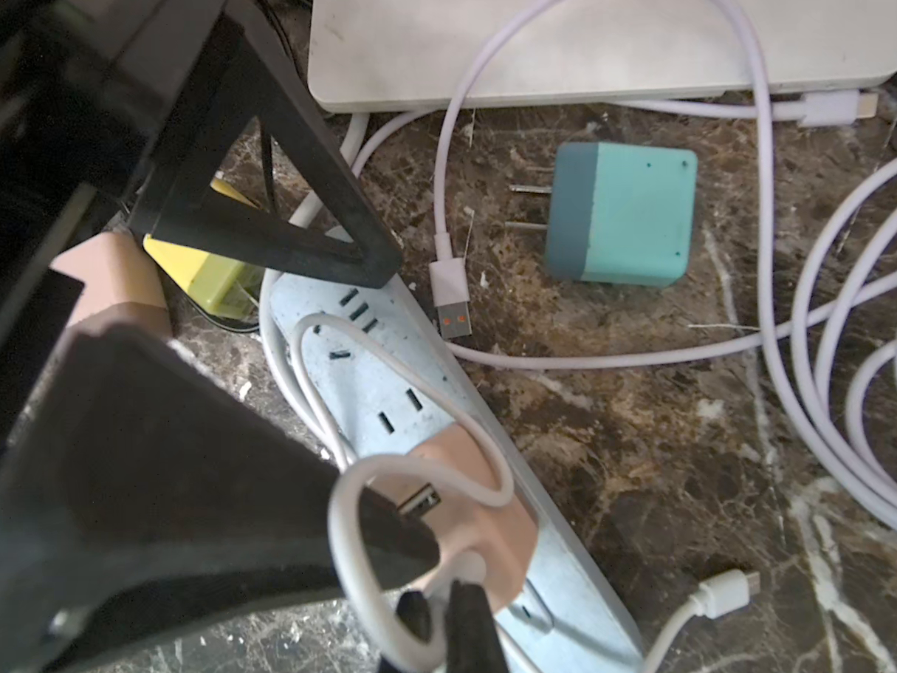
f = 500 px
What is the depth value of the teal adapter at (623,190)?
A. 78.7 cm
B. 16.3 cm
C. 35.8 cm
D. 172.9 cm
B

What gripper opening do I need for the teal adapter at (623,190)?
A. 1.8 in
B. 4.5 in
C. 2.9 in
A

